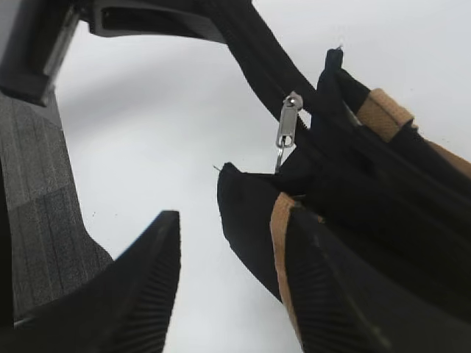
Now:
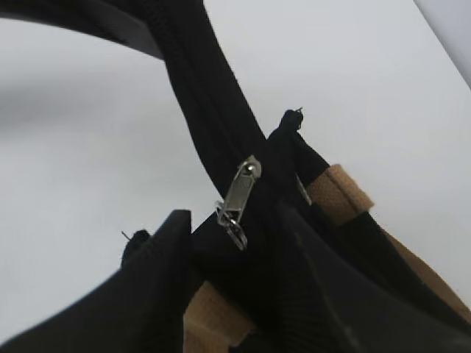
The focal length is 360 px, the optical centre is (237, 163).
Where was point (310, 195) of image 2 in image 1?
[361, 120]
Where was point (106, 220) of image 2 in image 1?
[199, 181]
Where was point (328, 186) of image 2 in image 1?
[373, 109]
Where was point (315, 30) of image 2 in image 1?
out of view
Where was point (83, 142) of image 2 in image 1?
[171, 122]
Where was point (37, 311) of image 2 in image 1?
hidden
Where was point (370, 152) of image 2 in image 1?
[432, 84]
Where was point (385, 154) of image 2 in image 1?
[448, 83]
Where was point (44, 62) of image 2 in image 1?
[129, 63]
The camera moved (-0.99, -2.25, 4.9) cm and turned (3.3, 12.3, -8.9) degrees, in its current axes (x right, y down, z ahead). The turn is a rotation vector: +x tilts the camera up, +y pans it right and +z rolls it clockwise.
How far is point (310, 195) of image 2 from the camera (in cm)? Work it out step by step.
Match in image 1: (361, 120)
Lens distortion: small
Corrected for the turn = (361, 120) rotated by (-3.3, -12.3, 8.9) degrees = (283, 155)
Disparity in y = 155 − 195 = -40 px
Pixels from centre = 155 − 163 = -8 px
Depth = (focal length × move down − pixels from centre × move ahead) / disparity = (360 × (-2.25) − (-8) × 4.9) / (-40) = (-810 − (-39.2)) / (-40) = -770.8 / (-40) = 19.3 cm
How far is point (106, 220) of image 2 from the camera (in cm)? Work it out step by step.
Match in image 1: (199, 181)
Lens distortion: small
Corrected for the turn = (199, 181) rotated by (-3.3, -12.3, 8.9) degrees = (114, 191)
Disparity in y = 191 − 220 = -29 px
Pixels from centre = 191 − 163 = 28 px
Depth = (focal length × move down − pixels from centre × move ahead) / disparity = (360 × (-2.25) − 28 × 4.9) / (-29) = (-810 − 137.2) / (-29) = -947.2 / (-29) = 32.7 cm
